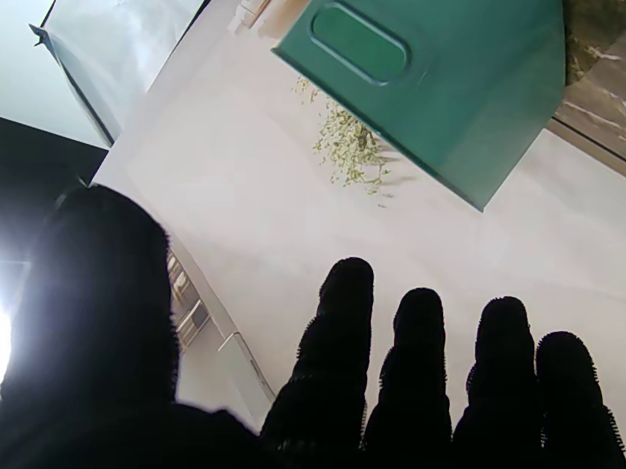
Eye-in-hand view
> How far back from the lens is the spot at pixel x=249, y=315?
Estimated at 853 millimeters.
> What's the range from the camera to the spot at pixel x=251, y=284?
It's about 863 millimeters away.
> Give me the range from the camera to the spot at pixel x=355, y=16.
About 262 millimeters.
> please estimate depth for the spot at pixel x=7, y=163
It's about 2722 millimeters away.
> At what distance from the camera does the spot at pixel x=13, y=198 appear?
I'd estimate 2725 millimeters.
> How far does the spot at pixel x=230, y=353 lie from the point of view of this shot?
About 857 millimeters.
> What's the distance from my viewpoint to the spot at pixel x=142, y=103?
I'd estimate 1268 millimeters.
